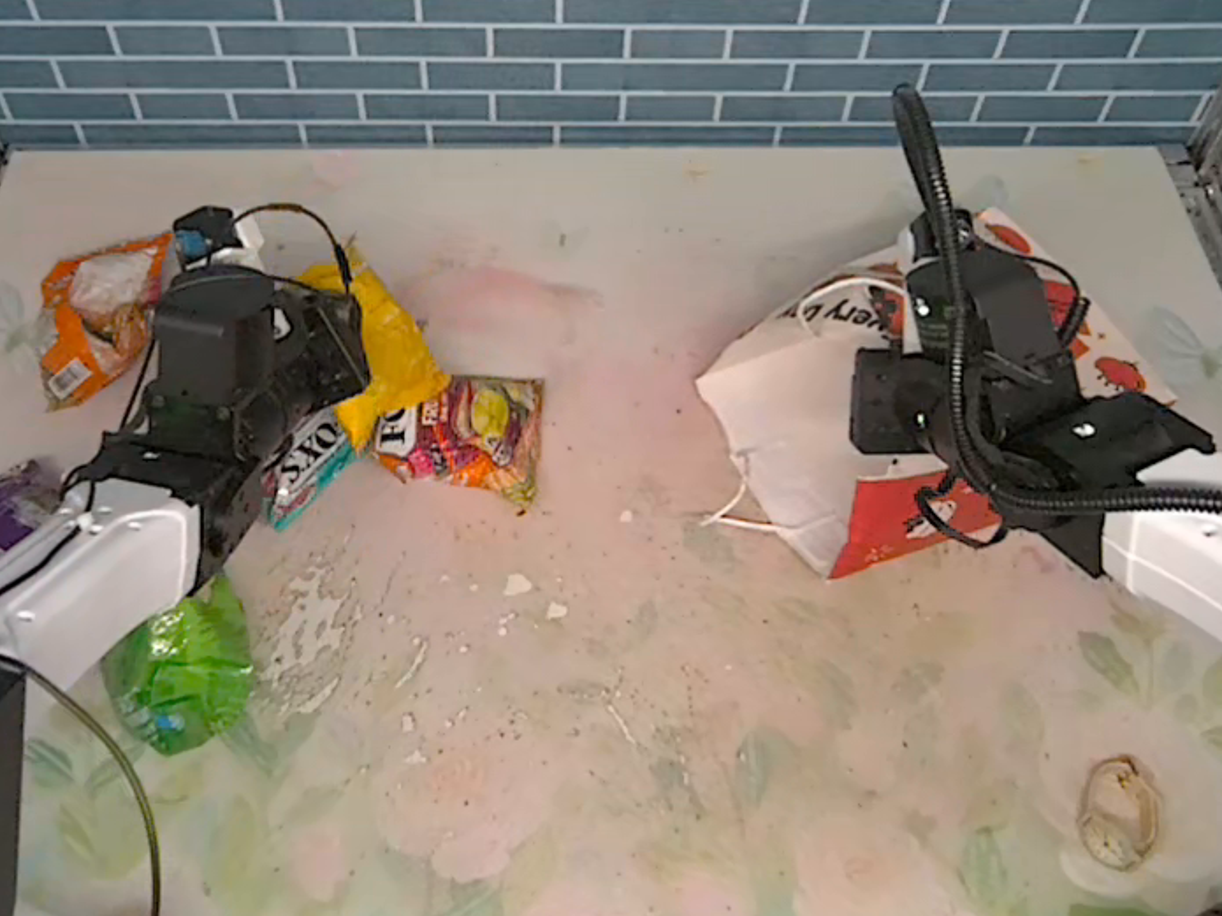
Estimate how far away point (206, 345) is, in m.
0.684
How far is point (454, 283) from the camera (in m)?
1.156
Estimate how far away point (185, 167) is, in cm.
126.3
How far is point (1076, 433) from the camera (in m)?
0.615
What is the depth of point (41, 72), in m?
1.225
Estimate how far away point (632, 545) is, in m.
0.985
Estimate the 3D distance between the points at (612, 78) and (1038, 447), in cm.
68.2
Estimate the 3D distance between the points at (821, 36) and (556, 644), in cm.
59.5
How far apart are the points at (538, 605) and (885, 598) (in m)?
0.255
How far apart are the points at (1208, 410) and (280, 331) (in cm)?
77.0
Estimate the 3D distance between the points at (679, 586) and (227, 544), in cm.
39.9
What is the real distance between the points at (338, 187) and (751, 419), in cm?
45.2
